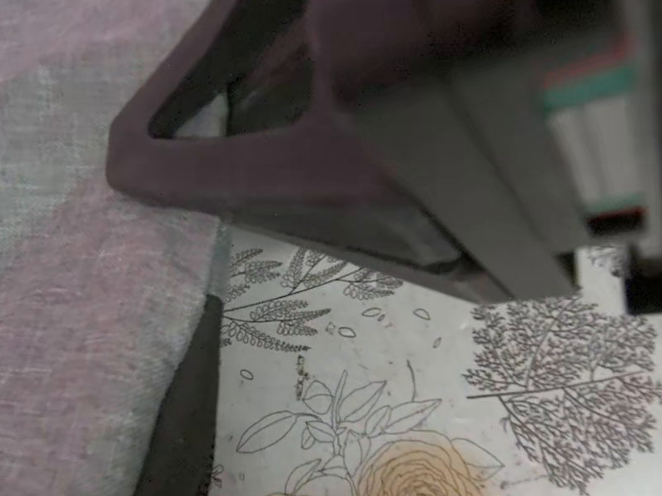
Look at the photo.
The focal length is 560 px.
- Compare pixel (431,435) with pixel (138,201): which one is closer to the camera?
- pixel (138,201)
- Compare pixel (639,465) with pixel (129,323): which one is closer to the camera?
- pixel (129,323)
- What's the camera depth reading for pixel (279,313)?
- about 17.3 cm
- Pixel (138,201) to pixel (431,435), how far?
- about 10.5 cm
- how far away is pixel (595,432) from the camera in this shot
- about 16.3 cm
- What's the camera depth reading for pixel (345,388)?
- about 16.6 cm
